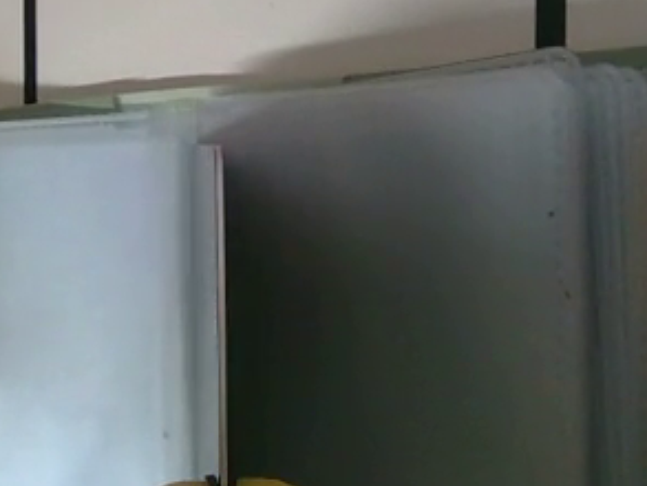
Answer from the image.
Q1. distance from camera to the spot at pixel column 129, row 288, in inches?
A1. Somewhere near 5.2 inches.

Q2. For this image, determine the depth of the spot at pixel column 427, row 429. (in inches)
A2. 4.5 inches or so.

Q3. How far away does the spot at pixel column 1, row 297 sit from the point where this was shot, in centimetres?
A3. It's roughly 14.7 centimetres from the lens.

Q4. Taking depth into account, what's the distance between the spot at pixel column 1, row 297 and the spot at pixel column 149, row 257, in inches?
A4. That's roughly 1.4 inches.

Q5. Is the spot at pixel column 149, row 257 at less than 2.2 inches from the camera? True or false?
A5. False

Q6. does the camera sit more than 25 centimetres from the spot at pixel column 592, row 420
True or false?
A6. False

